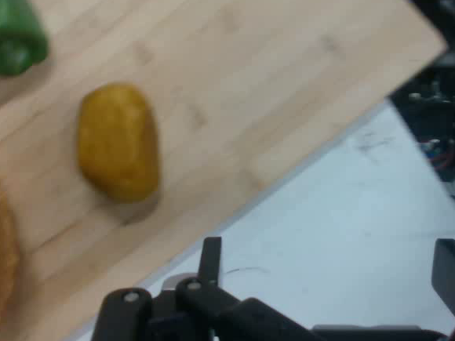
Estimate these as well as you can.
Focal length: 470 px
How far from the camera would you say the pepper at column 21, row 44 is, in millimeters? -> Its depth is about 370 millimeters.
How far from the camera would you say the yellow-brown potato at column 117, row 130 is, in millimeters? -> Its depth is about 340 millimeters.
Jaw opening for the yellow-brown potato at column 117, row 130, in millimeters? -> I'd estimate 57 millimeters.
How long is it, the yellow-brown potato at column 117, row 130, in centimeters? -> I'd guess 8.7 centimeters.
